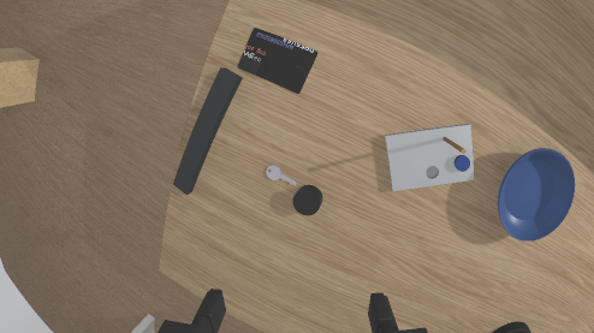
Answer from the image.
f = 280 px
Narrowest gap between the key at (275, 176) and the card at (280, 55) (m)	0.090
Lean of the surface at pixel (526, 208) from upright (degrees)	90
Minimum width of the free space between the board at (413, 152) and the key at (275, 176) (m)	0.113
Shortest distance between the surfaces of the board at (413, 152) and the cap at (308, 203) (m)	0.084
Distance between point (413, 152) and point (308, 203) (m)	0.134
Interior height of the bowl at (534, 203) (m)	0.024
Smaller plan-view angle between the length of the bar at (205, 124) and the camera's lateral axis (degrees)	60
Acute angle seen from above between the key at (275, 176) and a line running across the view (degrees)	34
